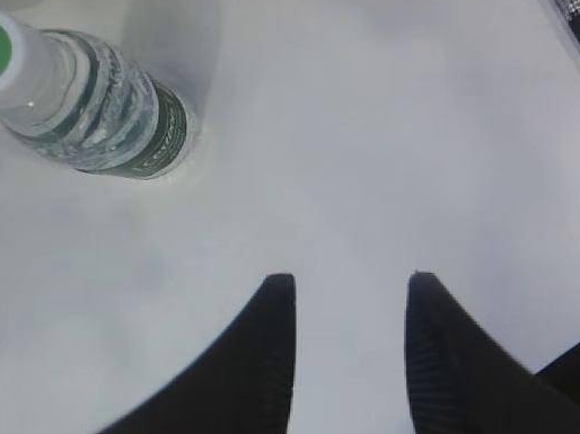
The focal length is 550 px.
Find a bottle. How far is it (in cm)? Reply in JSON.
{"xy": [62, 89], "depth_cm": 21.8}
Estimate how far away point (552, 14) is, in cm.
37.2
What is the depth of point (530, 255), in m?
0.36
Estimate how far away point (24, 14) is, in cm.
36.8
